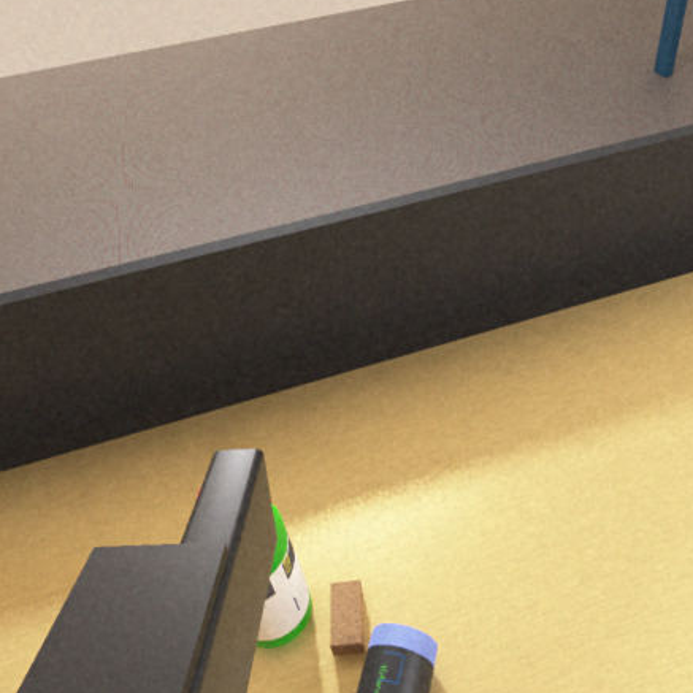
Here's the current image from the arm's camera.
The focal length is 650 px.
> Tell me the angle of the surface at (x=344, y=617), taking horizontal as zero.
approximately 0°
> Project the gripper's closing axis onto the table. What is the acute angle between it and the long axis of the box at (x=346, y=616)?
approximately 88°
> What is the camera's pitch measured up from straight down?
approximately 47°
